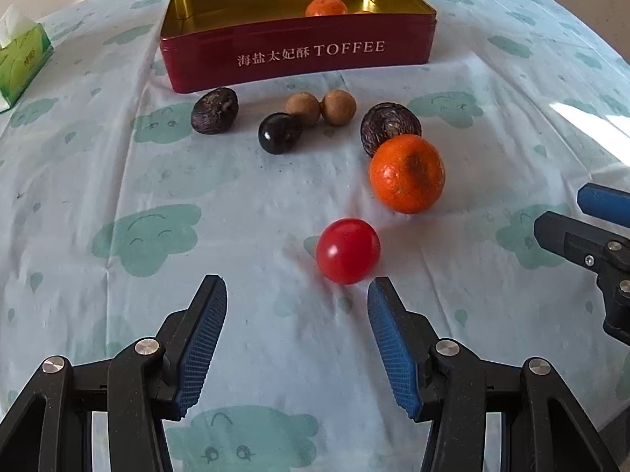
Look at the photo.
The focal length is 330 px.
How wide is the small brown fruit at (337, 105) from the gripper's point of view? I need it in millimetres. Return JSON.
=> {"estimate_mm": 23}
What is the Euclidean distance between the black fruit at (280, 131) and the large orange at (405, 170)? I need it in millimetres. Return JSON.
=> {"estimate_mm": 79}
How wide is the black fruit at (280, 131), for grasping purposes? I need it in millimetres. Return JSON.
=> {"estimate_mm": 25}
